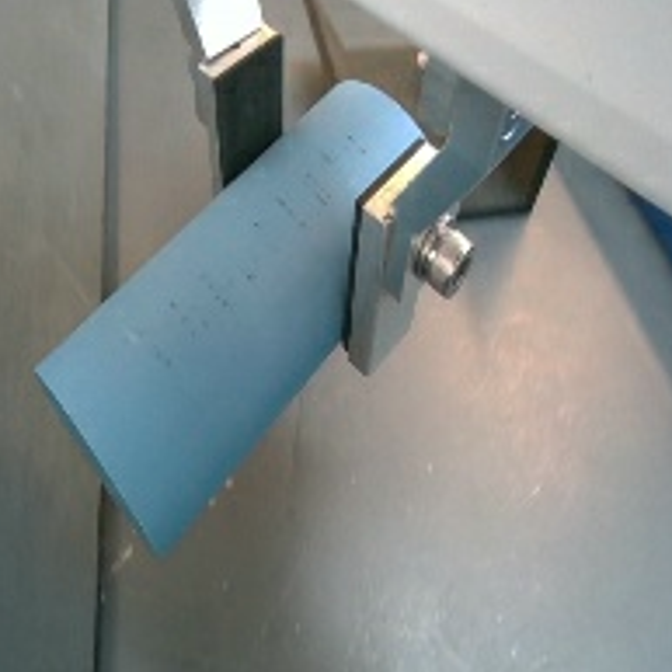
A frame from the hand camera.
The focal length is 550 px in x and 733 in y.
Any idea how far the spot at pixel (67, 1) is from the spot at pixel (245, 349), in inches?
10.8
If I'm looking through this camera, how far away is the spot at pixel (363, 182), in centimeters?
14.6
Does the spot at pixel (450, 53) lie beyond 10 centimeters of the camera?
No
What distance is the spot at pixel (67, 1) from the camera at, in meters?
0.310
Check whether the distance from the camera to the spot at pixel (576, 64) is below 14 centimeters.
Yes
